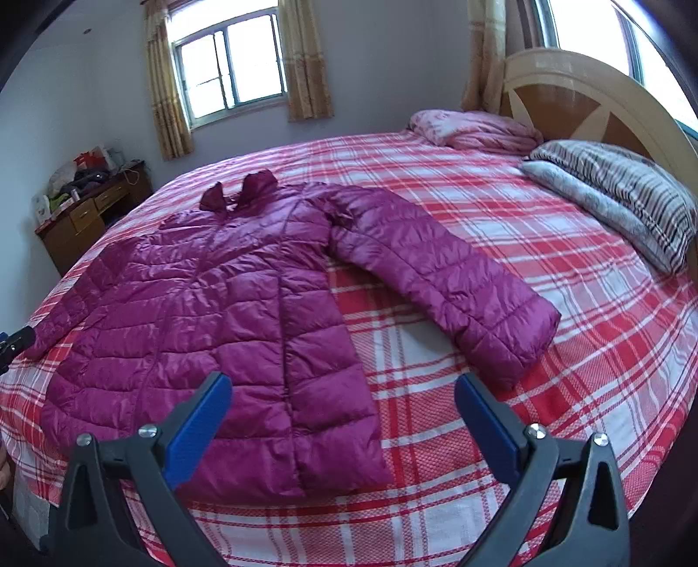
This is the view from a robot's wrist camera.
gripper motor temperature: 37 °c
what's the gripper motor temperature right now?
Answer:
37 °c
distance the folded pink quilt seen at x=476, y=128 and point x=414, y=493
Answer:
115 centimeters.
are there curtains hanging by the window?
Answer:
yes, there are patterned yellowish curtains on both sides of the window.
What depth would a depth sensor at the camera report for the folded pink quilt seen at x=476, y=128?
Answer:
80 centimeters.
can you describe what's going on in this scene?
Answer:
a robot gripper's fingers with blue pads are in front of a bed where a purple puffy jacket is laid out. the bed has a red and white plaid cover, with pillows and a folded pink quilt near the headboard. behind it there's a bright window with curtains and a cluttered wooden desk in the corner.
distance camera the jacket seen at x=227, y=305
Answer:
27 centimeters.
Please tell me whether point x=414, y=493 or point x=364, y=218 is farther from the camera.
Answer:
Point x=364, y=218.
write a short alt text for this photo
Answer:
a purple quilted jacket spread out on a plaid bed, with gripper fingers in the foreground.
